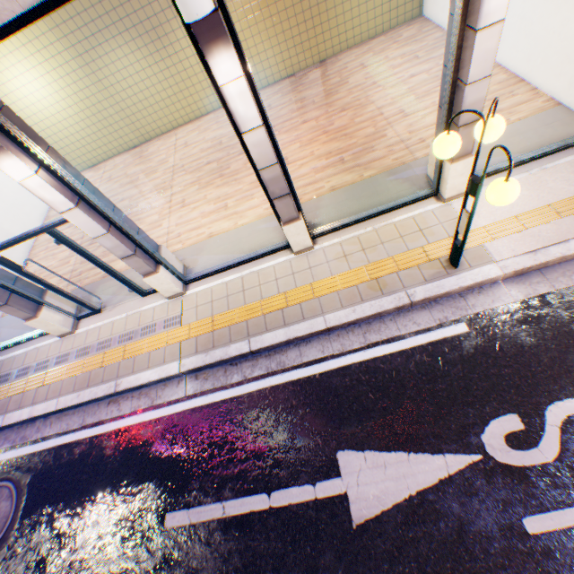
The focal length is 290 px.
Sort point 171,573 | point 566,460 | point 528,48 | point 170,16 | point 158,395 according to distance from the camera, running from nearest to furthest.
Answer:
point 566,460 < point 171,573 < point 158,395 < point 528,48 < point 170,16

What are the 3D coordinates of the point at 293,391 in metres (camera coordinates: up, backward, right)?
(-1.67, -4.59, 0.11)

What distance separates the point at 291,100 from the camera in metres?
8.94

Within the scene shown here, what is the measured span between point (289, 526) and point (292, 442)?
955mm

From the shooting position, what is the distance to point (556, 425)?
3.42 metres

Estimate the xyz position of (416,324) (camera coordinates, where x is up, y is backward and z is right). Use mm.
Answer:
(-585, -4508, 2036)

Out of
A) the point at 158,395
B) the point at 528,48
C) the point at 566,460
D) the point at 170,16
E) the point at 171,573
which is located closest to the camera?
the point at 566,460

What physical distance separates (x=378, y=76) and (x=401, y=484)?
960 centimetres

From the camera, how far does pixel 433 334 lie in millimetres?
4359

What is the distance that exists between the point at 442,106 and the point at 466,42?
2.62 ft

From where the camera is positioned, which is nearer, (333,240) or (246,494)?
(246,494)

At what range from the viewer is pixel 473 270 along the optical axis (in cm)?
446

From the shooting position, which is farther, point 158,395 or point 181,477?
point 158,395

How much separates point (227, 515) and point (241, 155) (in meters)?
8.14

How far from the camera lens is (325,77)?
9.01m

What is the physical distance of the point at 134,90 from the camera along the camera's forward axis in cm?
923

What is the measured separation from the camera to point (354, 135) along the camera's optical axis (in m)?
7.07

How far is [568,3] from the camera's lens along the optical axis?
15.9 ft

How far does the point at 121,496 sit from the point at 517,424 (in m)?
5.82

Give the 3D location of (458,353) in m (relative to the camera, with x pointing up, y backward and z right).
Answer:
(-0.96, -4.12, 2.47)

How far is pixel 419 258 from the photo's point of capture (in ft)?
15.9

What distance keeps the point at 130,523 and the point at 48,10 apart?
6.36m

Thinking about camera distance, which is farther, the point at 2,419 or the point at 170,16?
the point at 170,16
